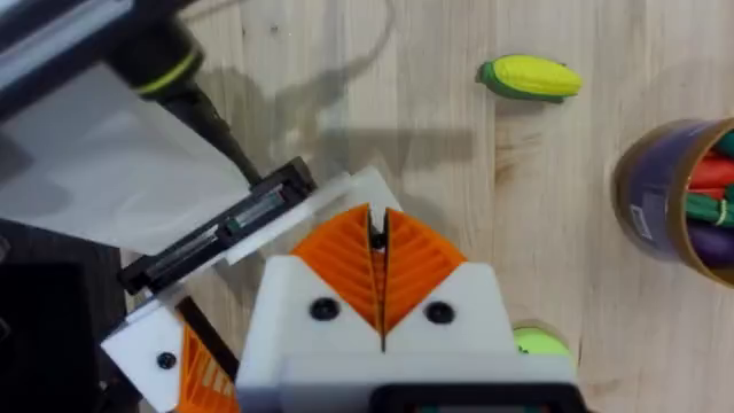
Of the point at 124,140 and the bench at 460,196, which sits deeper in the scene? the bench at 460,196
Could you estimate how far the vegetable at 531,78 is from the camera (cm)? 36.2 cm
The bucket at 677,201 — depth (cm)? 31.6 cm
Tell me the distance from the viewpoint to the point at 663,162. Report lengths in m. 0.341 m
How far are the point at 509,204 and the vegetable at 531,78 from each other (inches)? 4.7 in
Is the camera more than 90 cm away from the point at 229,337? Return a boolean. false
